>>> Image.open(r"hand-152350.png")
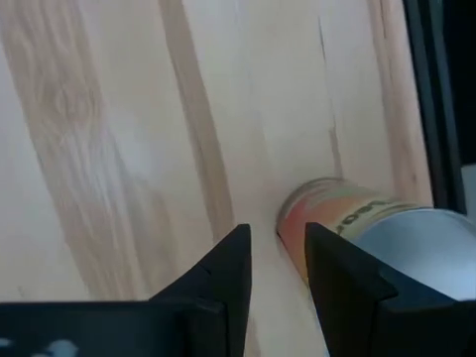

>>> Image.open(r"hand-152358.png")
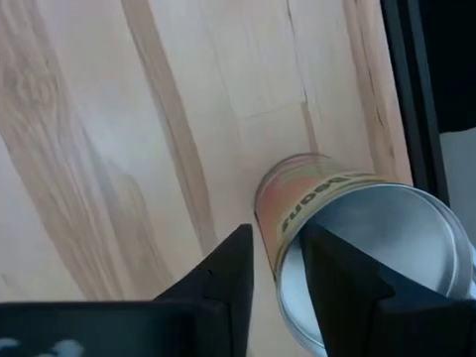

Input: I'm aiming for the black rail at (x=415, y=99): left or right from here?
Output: right
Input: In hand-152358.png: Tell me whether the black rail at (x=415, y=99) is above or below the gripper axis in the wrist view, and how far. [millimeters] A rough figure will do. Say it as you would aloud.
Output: up by thirty-five millimetres
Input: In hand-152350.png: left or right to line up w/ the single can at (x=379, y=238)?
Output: right
